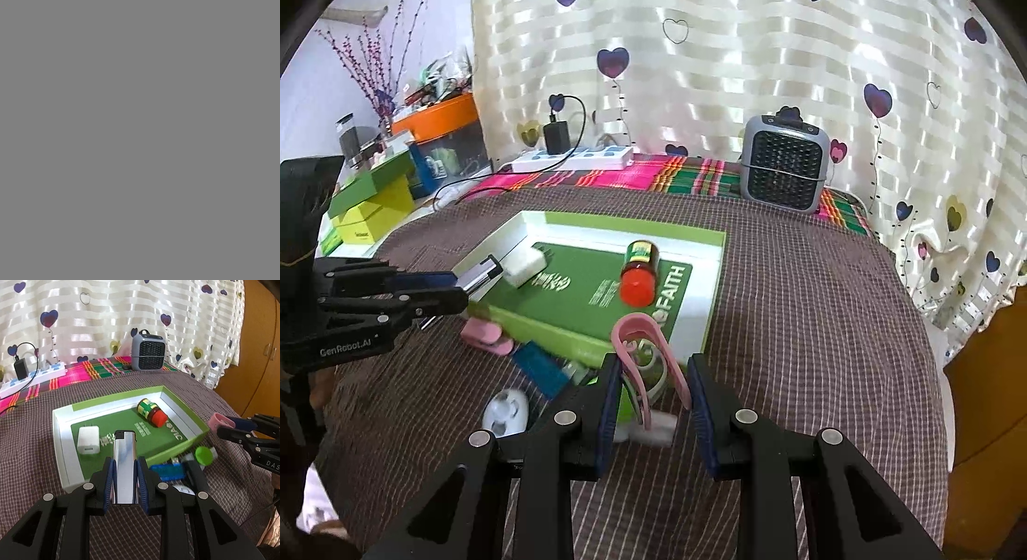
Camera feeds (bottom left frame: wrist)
Q: Depth estimate for the charger at (89, 440), please.
(A) 297 mm
(B) 187 mm
(C) 471 mm
(D) 118 mm
A: B
Q: From this vantage point, how far off is the silver lighter at (124, 465)?
(A) 244 mm
(B) 505 mm
(C) 118 mm
A: C
Q: the charger at (89, 440), width
(A) 76 mm
(B) 33 mm
(C) 50 mm
(D) 116 mm
A: B
Q: Determine the distance from the green box at (184, 407) to the silver lighter at (124, 465).
(A) 301 mm
(B) 189 mm
A: B
Q: Please tell me the depth of the green box at (184, 407) as seen from the camera.
(A) 880 mm
(B) 463 mm
(C) 243 mm
(D) 1675 mm
A: C
